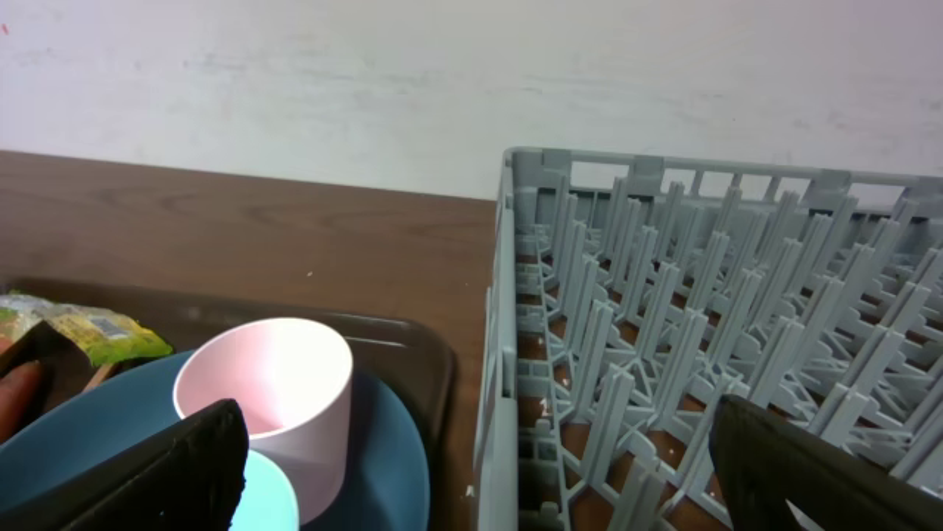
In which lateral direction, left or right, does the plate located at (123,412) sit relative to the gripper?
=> left
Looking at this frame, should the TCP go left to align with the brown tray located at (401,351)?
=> yes
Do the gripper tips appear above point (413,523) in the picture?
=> yes
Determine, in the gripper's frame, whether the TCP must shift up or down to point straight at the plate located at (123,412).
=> down
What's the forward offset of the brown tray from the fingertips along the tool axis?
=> around 22.6 centimetres
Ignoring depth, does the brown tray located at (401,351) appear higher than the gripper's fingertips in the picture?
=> yes
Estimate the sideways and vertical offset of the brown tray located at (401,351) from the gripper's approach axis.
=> left 5.1 centimetres / down 13.8 centimetres
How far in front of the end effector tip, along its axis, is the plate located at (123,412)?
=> around 12.2 centimetres
